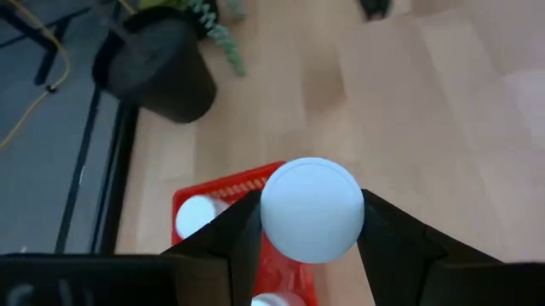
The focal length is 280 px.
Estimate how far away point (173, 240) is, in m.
0.23
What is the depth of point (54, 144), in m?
1.78
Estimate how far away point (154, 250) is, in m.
0.30
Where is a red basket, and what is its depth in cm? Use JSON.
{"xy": [284, 275], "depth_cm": 24.5}
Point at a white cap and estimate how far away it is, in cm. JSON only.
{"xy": [311, 195], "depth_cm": 9.3}
